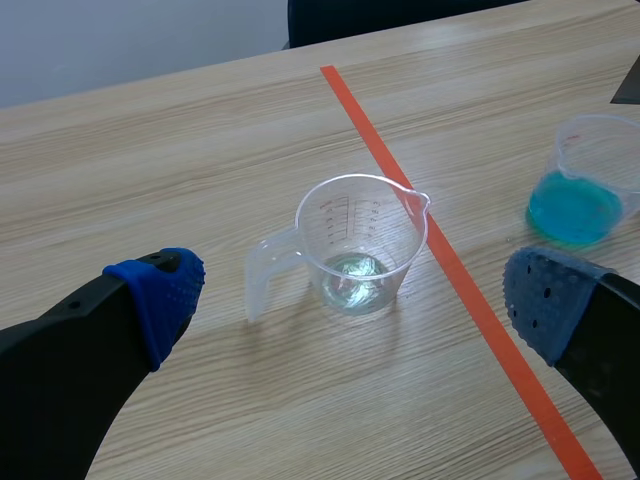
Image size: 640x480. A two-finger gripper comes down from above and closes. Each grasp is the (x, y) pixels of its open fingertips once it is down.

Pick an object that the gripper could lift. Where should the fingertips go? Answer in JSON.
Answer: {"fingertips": [[378, 259], [447, 252]]}

